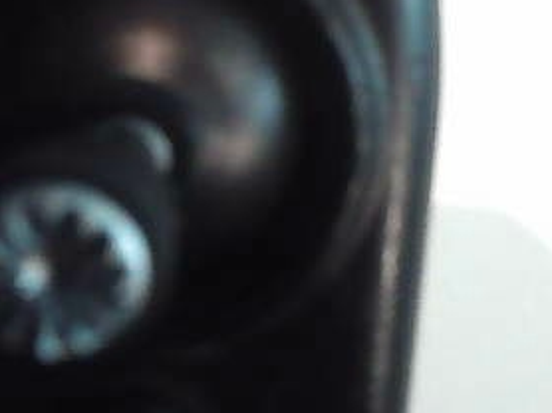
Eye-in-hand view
What's the 3D distance the twin stick at (56, 269) to the spot at (531, 326)? Roughly is fine. Don't use digits.
seven centimetres
Give an estimate of the distance between the spot at (362, 187) and the spot at (10, 42). Roughly is fine. Don't use digits.
three centimetres
For this image, determine the depth of the spot at (511, 366). Roughly is fine. Don't use digits.
twelve centimetres
depth check: the spot at (332, 98) vs the spot at (531, 326), which is farther
the spot at (531, 326)
Compute the depth of the twin stick at (56, 269) in camera coordinates. Roughly is fine. Don't use digits.
six centimetres
